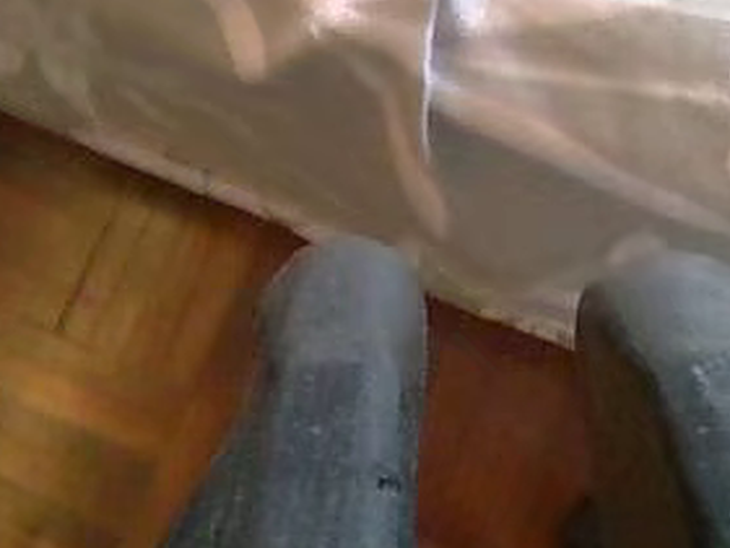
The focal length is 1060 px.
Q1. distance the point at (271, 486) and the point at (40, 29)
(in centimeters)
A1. around 33.2cm

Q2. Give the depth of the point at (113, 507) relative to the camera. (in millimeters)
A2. around 710mm

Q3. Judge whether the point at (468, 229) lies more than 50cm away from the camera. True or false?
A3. false

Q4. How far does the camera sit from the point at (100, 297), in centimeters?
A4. around 71.8cm

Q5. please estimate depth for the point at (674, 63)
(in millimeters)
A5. around 273mm

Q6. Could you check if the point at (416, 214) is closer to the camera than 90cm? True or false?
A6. true

